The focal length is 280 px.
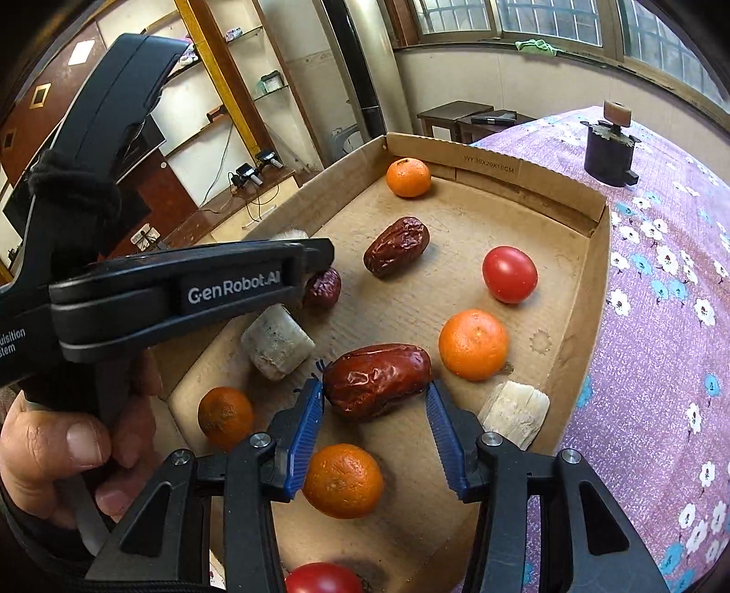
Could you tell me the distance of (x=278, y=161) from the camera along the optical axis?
4.878ft

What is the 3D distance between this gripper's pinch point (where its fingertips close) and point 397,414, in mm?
16

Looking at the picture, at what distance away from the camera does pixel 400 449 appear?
0.120 metres

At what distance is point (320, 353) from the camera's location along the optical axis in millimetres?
155

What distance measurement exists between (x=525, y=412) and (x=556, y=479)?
3.9 centimetres

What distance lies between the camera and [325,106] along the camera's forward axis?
61.25 inches

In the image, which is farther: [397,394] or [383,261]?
[383,261]

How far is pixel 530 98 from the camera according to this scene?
2.928 ft

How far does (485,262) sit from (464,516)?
5.10 inches

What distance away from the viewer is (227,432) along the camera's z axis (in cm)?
11.7

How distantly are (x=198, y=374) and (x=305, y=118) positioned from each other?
1.867m

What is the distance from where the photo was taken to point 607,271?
0.353ft

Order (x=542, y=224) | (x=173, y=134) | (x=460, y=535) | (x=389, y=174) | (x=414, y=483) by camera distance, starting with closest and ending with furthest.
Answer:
(x=460, y=535) → (x=414, y=483) → (x=542, y=224) → (x=389, y=174) → (x=173, y=134)

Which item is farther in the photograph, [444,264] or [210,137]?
[210,137]

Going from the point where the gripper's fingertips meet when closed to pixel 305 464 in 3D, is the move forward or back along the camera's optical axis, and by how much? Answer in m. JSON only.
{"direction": "back", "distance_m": 0.048}

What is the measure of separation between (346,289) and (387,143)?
0.514 feet

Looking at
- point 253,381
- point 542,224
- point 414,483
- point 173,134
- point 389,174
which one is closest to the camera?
point 414,483

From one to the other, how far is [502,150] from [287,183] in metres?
1.450

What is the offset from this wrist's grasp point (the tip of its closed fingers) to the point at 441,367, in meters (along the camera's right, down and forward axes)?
(0.034, -0.009, 0.008)

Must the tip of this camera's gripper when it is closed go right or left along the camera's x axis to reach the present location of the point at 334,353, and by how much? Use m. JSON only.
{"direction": "left", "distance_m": 0.022}

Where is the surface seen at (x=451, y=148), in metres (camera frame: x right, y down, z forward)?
(0.065, -0.137, 0.198)

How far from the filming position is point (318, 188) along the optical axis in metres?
0.204

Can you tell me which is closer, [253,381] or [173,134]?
[253,381]

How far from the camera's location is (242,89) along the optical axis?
45.02 inches

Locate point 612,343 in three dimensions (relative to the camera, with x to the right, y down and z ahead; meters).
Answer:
(0.143, 0.017, 0.121)

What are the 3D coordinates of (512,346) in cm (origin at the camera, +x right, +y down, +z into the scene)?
(7.4, 1.7, 13.6)

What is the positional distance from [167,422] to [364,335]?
147mm
